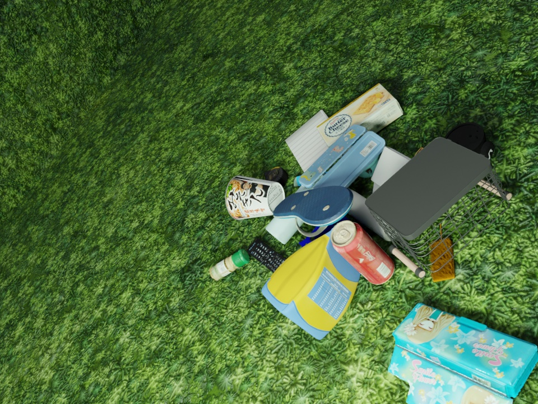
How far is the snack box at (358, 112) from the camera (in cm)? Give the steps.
Edges: (326, 144), (394, 97)
True size ≈ 21.4 cm
Size in the image = sqrt((394 - 326)^2 + (144 - 97)^2) = 83 px
Focal length ≈ 510 px
Distance from the camera = focal length * true size / size in the image = 510 * 21.4 / 83 = 131.5 cm
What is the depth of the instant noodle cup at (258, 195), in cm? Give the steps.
Edges: (225, 197), (285, 196)
True size ≈ 16.2 cm
Size in the image = sqrt((285 - 225)^2 + (197 - 196)^2) = 60 px
Distance from the camera = focal length * true size / size in the image = 510 * 16.2 / 60 = 137.7 cm
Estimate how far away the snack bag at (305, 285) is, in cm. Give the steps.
Edges: (265, 298), (330, 232)
True size ≈ 19.0 cm
Size in the image = sqrt((330 - 265)^2 + (298 - 232)^2) = 93 px
Distance from the camera = focal length * true size / size in the image = 510 * 19.0 / 93 = 104.2 cm
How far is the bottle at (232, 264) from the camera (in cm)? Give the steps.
Edges: (210, 276), (248, 253)
True size ≈ 11.5 cm
Size in the image = sqrt((248 - 210)^2 + (276 - 253)^2) = 44 px
Distance from the camera = focal length * true size / size in the image = 510 * 11.5 / 44 = 133.3 cm
